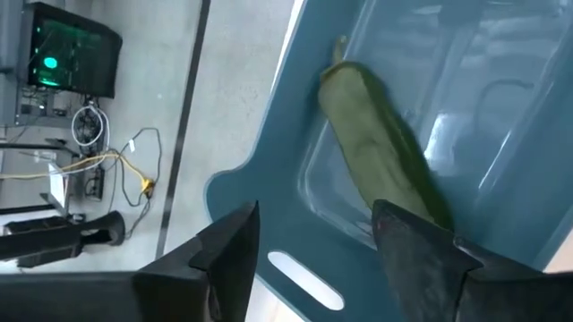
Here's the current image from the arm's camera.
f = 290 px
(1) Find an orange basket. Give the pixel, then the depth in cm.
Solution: not found
(2) Locate the green vegetable and estimate the distance from the camera (cm).
Solution: (385, 165), 15 cm
